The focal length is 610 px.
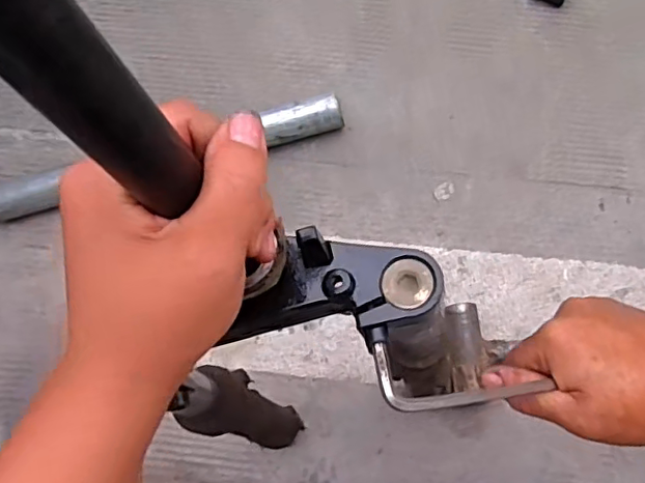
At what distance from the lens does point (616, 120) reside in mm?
656

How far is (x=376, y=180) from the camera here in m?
0.687

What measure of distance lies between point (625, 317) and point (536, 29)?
482 mm

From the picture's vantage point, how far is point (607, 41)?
2.218 ft

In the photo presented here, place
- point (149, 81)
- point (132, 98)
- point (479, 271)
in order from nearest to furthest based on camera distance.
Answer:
1. point (132, 98)
2. point (479, 271)
3. point (149, 81)

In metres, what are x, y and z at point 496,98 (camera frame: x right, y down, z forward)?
(0.204, -0.166, 0.682)

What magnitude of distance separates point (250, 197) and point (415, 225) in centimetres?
46.5

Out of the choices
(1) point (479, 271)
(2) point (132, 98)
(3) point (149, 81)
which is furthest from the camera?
(3) point (149, 81)

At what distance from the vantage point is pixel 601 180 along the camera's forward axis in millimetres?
648

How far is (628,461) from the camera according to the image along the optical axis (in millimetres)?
585

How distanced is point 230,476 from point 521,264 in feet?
1.212

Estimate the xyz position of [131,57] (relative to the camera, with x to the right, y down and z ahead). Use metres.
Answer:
(-0.222, -0.220, 0.749)

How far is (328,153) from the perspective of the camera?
69.7 centimetres

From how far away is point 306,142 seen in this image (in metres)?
0.702

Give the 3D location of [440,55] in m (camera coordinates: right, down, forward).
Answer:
(0.141, -0.220, 0.698)

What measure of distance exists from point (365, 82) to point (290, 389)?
1.166ft

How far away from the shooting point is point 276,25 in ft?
2.419

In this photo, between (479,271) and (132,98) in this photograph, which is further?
(479,271)

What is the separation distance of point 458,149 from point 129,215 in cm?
51.9

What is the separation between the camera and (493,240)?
652 mm

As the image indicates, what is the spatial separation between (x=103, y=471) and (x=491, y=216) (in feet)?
1.694

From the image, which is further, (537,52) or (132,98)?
(537,52)

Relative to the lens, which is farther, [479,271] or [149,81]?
[149,81]
